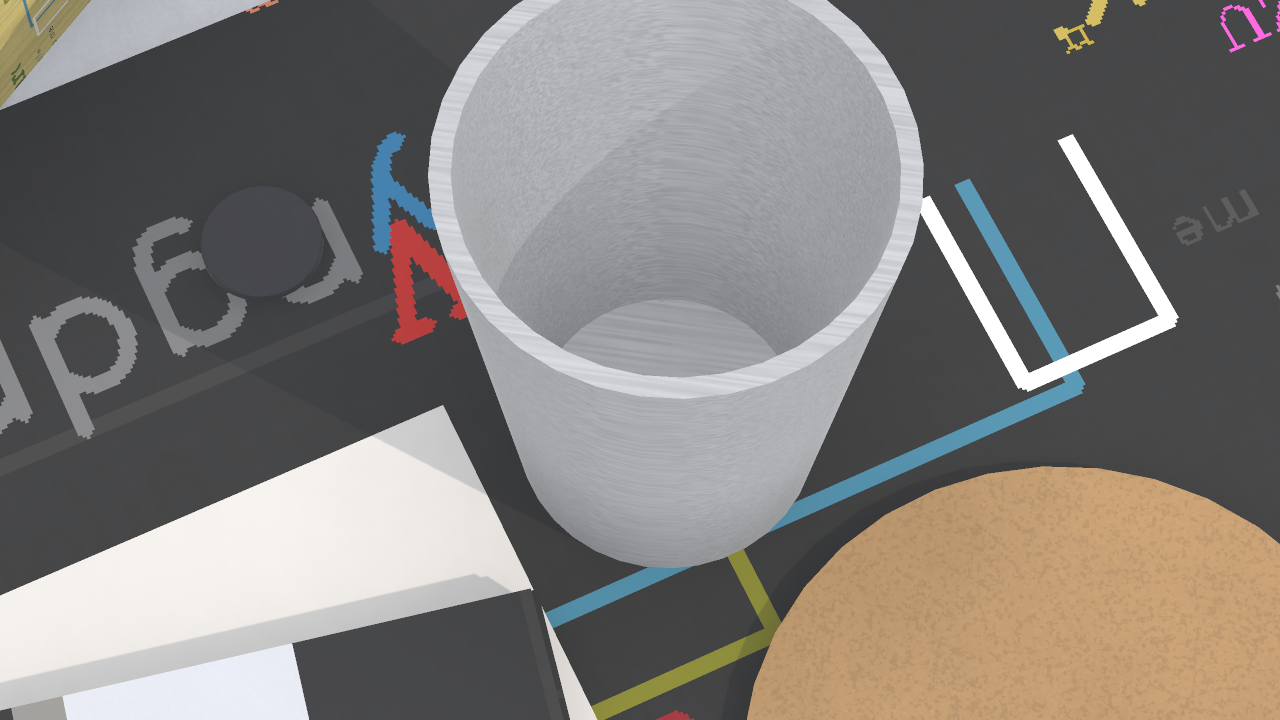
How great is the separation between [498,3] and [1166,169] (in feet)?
0.363

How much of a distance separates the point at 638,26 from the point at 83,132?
120mm

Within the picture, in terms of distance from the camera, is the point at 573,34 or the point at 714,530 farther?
the point at 714,530

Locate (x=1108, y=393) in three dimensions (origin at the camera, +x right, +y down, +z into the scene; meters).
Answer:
(0.073, 0.005, 0.590)

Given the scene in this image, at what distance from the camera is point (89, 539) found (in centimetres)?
57.9

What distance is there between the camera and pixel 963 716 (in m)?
0.564

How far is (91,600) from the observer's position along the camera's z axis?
57.5cm

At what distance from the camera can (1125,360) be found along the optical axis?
592mm

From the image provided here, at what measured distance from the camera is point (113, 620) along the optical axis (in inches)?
22.59

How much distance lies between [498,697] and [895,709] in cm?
5.9

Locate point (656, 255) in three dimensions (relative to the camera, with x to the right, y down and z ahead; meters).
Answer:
(0.003, -0.016, 0.580)

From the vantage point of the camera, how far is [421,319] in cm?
59.4

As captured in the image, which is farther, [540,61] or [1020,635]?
[1020,635]

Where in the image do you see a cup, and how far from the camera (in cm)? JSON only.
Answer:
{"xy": [673, 251], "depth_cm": 57.9}

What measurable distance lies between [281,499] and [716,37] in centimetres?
10.7

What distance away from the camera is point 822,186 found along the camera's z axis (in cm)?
54.2

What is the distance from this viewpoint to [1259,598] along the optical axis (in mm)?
572

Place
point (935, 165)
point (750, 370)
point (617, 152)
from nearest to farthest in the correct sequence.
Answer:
point (750, 370) → point (617, 152) → point (935, 165)
